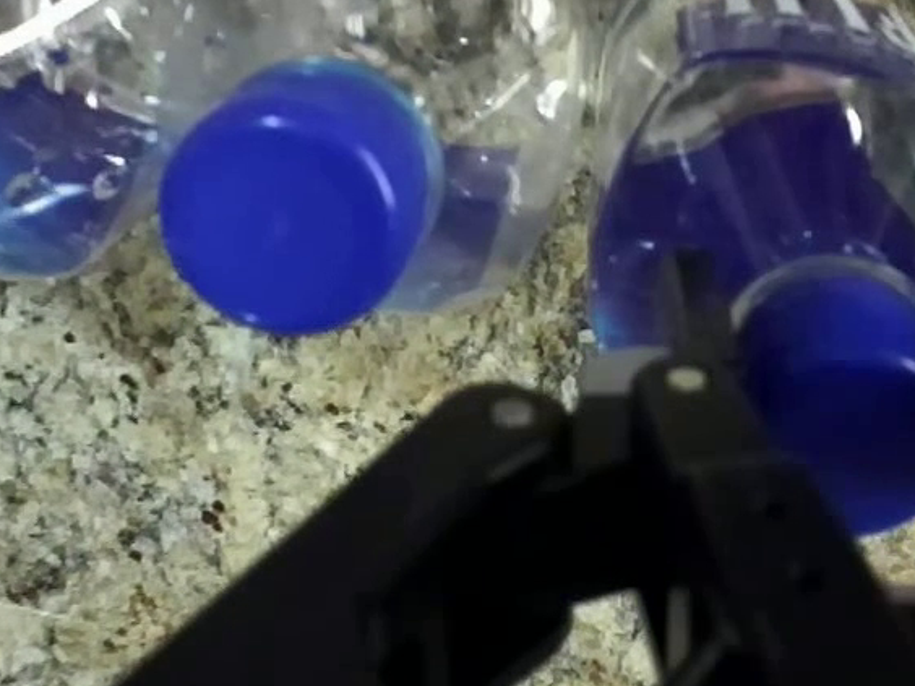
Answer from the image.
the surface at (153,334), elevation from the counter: 0.0 inches.
